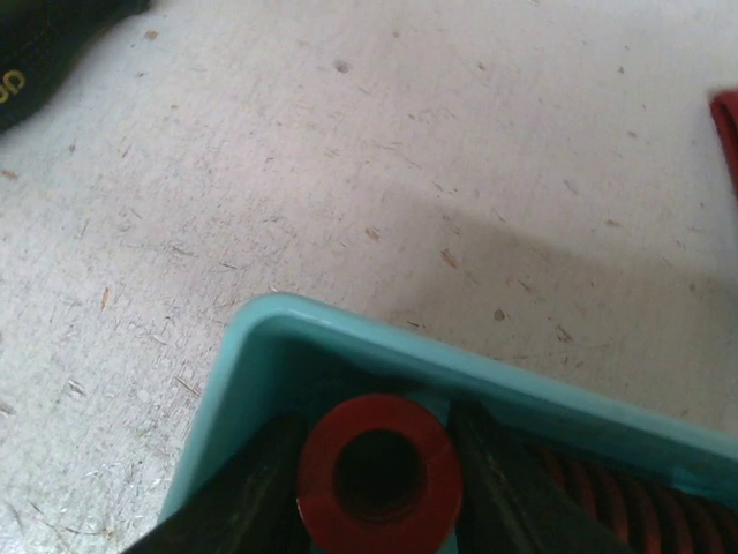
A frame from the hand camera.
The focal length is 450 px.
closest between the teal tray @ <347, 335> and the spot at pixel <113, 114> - the teal tray @ <347, 335>
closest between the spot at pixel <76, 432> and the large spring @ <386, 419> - the large spring @ <386, 419>
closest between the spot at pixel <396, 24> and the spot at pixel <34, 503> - the spot at pixel <34, 503>
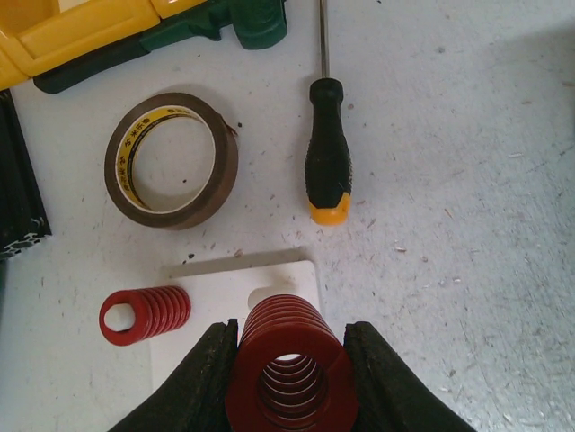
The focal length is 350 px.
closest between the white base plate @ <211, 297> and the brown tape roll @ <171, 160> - the white base plate
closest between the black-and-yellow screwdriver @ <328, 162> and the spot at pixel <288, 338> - the spot at pixel <288, 338>
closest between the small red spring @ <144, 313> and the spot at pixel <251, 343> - the spot at pixel <251, 343>
